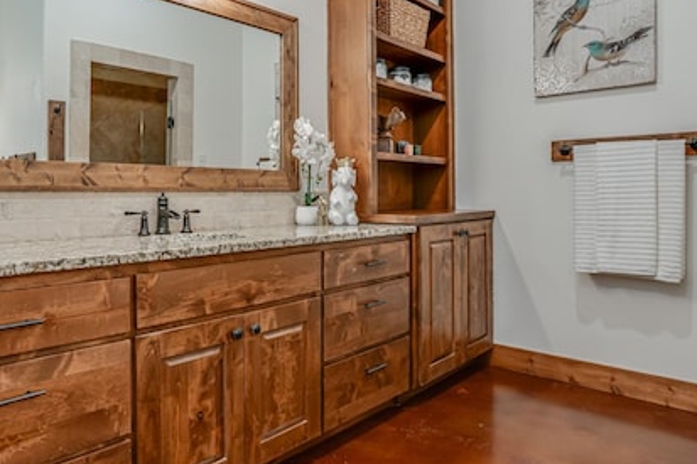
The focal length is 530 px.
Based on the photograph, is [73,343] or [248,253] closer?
[73,343]

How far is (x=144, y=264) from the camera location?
1.43 metres

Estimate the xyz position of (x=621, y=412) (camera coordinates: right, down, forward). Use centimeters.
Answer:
(124, 82, 262)

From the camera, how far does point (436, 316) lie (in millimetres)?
2669

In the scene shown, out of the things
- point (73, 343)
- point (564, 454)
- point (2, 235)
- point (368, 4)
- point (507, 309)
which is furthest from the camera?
point (507, 309)

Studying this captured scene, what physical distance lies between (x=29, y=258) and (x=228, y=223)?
1103mm

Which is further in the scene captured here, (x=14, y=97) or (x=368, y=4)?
(x=368, y=4)

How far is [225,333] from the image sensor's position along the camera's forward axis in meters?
1.66

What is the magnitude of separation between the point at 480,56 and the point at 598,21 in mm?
651

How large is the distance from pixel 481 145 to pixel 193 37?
5.95 feet

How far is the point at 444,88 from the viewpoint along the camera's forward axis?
10.6 feet

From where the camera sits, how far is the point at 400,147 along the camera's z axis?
3.04 metres

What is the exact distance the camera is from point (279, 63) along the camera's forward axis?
250 cm

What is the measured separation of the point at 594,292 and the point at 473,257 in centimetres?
62

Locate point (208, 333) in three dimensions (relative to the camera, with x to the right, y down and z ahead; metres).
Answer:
(-0.43, 0.30, 1.61)

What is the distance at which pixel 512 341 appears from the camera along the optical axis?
3176 mm

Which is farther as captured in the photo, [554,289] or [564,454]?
[554,289]

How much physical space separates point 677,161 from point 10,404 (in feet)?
8.97

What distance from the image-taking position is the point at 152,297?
4.79ft

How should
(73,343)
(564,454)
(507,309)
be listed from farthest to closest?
1. (507,309)
2. (564,454)
3. (73,343)

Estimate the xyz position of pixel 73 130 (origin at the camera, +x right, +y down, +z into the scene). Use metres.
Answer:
(-0.96, -0.35, 1.78)

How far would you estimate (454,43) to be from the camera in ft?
10.7

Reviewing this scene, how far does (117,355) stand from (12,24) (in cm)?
112
